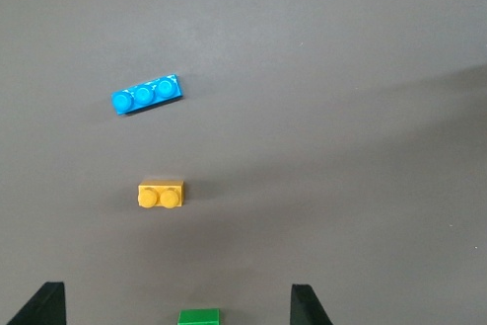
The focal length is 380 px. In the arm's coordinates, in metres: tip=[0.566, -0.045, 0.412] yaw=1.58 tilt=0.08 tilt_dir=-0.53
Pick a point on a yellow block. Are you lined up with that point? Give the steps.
Yellow block: at (165, 193)
Where the gripper would land: (209, 145)
Error right in the picture ≈ -0.063 m
Error up in the picture ≈ -0.060 m
Picture right, in the arm's axes = (cos(yaw), sin(yaw)) = (cos(1.58), sin(1.58)) = (-0.009, 1.000)
Picture up, in the arm's axes = (-sin(yaw), cos(yaw)) = (-1.000, -0.009)
Move = error right × picture right + error up × picture up = -0.063 × (-0.009, 1.000) + (-0.060) × (-1.000, -0.009) = (0.061, -0.062) m
New position = tip + move = (0.566, -0.045) + (0.061, -0.062) = (0.627, -0.107) m
Length of the move = √(0.061² + (-0.062)²) = 0.087 m
Lined up (within 0.02 m)? 0.087 ≥ 0.02, so no
